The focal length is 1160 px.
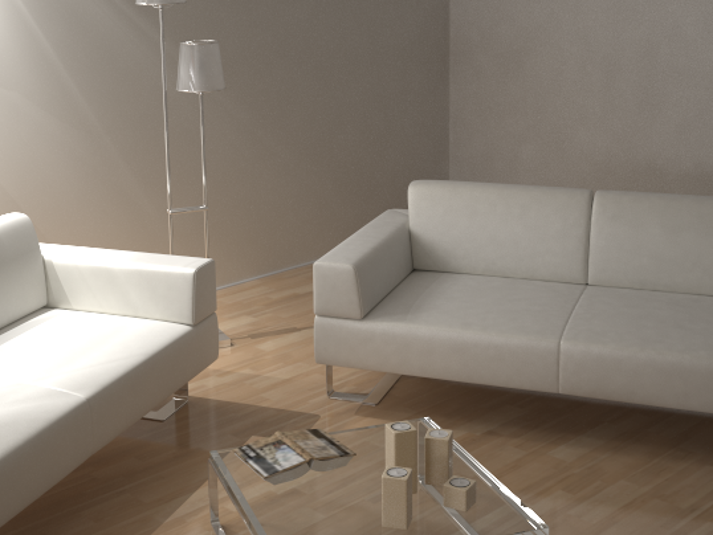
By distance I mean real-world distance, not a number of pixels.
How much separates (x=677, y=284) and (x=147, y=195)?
7.91ft

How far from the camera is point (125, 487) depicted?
12.3ft

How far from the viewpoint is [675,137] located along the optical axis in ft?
19.2

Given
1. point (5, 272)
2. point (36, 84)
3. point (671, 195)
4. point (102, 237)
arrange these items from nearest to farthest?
point (5, 272)
point (671, 195)
point (36, 84)
point (102, 237)

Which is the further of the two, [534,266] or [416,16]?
[416,16]

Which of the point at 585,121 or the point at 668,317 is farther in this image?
the point at 585,121

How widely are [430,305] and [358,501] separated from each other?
124 cm

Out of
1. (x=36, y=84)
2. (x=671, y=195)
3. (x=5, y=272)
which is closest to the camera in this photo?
(x=5, y=272)

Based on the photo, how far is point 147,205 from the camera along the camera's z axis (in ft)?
17.7

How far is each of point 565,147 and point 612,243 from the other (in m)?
1.98

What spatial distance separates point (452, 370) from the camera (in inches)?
161

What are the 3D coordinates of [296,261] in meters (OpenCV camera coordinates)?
(-0.32, -0.03, 6.16)

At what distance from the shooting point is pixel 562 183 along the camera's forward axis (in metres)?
6.39

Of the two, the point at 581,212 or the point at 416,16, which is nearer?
the point at 581,212

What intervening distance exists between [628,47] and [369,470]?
11.1 feet

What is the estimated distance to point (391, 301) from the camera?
4.32 m

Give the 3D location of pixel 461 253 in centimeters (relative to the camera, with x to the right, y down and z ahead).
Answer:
(41, -6, 462)

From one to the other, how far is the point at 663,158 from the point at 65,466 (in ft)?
12.0

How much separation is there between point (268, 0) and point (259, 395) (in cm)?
216

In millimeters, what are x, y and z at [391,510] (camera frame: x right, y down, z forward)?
(86, 606, 2993)

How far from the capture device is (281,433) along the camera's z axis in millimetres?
3415

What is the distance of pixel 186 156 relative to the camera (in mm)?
5489

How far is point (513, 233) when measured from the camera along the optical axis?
4.55 metres
